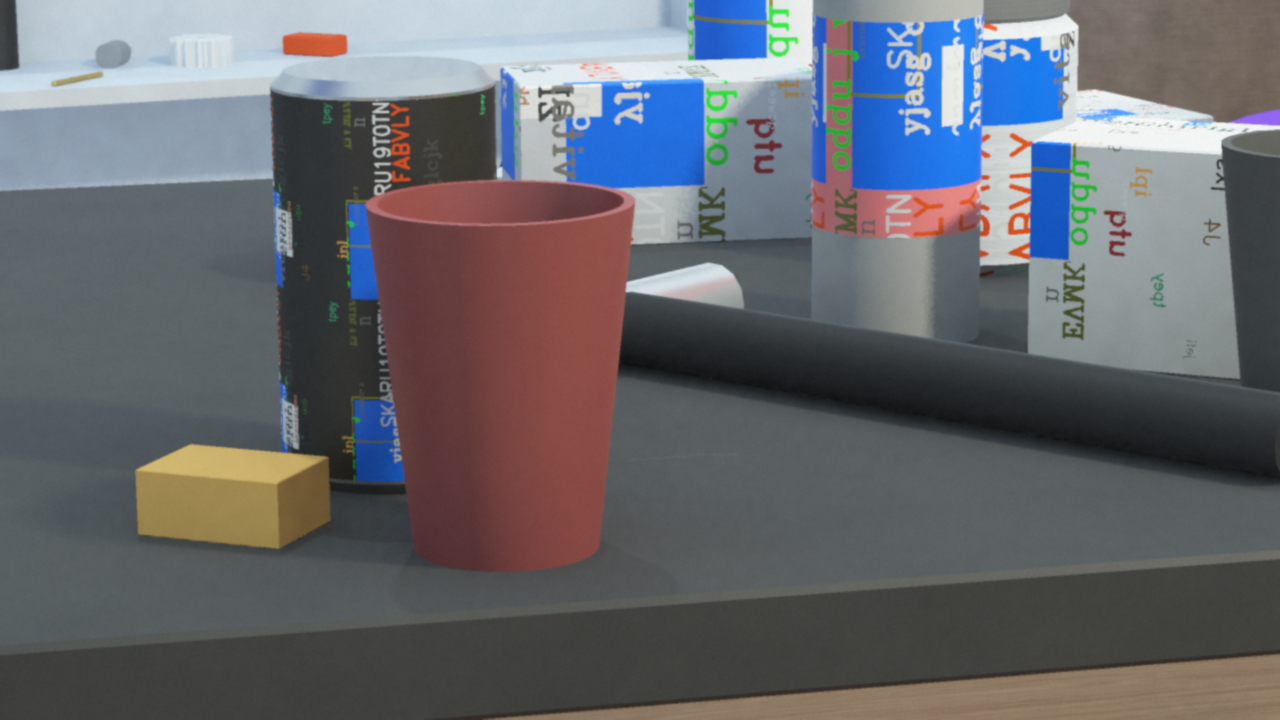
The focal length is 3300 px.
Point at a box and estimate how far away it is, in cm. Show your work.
Pixel: (672, 142)
Edges: (655, 62), (660, 244)
Span in the image = √((660 − 655)² + (244 − 62)²) = 182 px
Actual span ≈ 8.0 cm
Distance from the camera = focal length × actual span ÷ span in the image = 3300 × 8.0 ÷ 182 = 145.1 cm
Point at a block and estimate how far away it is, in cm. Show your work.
Pixel: (233, 496)
Edges: (136, 487), (329, 505)
Span in the image = √((329 − 136)² + (505 − 487)²) = 194 px
Actual span ≈ 5.4 cm
Distance from the camera = focal length × actual span ÷ span in the image = 3300 × 5.4 ÷ 194 = 91.9 cm
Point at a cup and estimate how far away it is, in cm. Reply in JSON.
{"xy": [503, 362], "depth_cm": 87.0}
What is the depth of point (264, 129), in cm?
288.7
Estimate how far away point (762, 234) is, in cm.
136.4
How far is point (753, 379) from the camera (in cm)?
109.0
